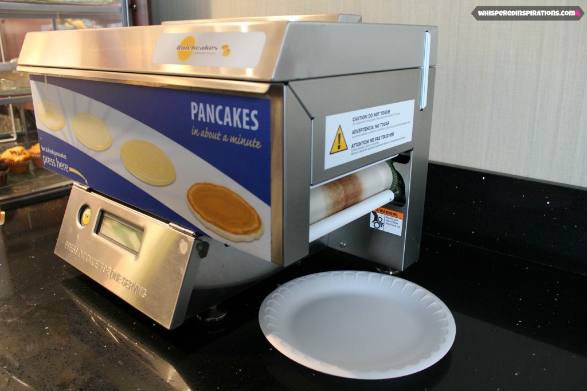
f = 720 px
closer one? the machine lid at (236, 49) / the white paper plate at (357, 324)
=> the machine lid
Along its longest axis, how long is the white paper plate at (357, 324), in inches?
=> 10.3 inches
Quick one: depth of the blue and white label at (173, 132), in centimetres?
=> 87.7 centimetres
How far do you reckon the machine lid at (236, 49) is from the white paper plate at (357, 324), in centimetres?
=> 40.9 centimetres
